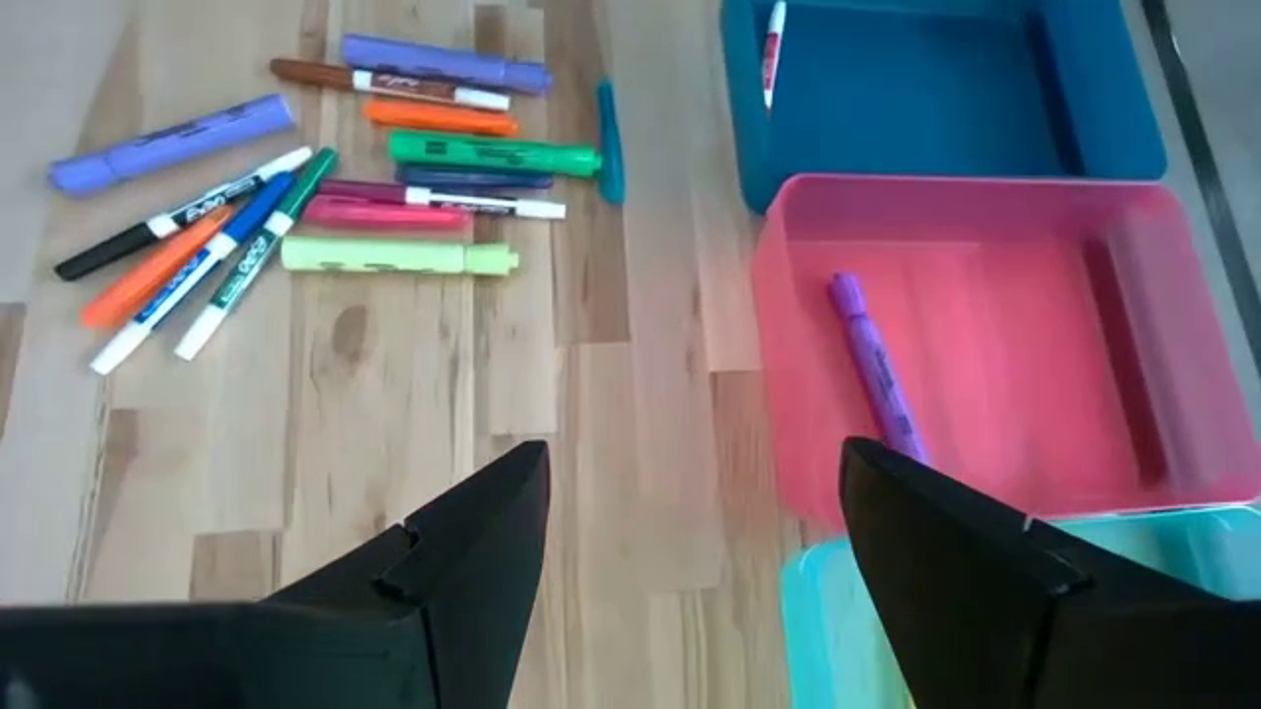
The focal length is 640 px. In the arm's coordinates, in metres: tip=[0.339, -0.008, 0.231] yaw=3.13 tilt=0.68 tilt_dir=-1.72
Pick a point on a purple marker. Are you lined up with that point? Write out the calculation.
Purple marker: at (873, 369)
Where the gripper would land if lowered vertically: (611, 528)
Offset right in the picture ≈ 0.151 m
Offset up in the picture ≈ 0.090 m
Picture right, in the arm's axes = (cos(yaw), sin(yaw)) = (cos(3.13), sin(3.13)) = (-1.000, 0.012)
Picture up, in the arm's axes = (-sin(yaw), cos(yaw)) = (-0.012, -1.000)
Move = offset right × picture right + offset up × picture up = 0.151 × (-1.000, 0.012) + 0.090 × (-0.012, -1.000) = (-0.152, -0.088) m
New position = tip + move = (0.339, -0.008) + (-0.152, -0.088) = (0.187, -0.096) m
Distance to move = √((-0.152)² + (-0.088)²) = 0.176 m
Lined up (within 0.02 m)? 0.176 ≥ 0.02, so no
